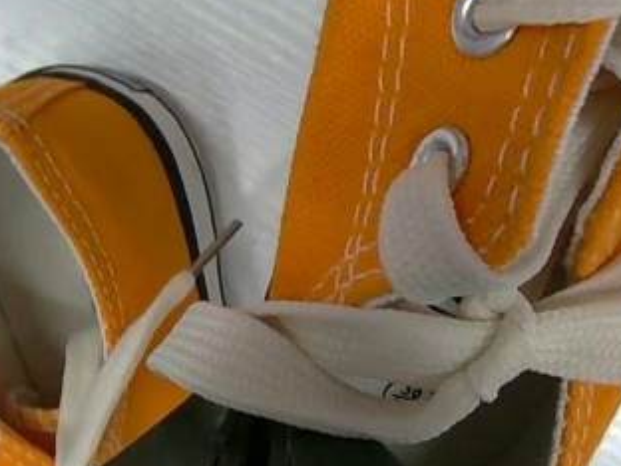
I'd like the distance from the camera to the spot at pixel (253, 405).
I'd estimate 9.5 centimeters.
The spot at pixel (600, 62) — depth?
Its depth is about 9.4 centimeters.
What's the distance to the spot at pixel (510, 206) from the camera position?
The depth is 9.6 centimeters.
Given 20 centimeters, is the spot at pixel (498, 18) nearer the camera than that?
yes
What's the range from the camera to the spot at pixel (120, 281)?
Somewhere near 18.0 centimeters.
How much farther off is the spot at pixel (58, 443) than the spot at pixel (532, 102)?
by 9.5 centimeters
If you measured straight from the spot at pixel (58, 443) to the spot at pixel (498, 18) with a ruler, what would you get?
Estimated: 14.8 centimeters.
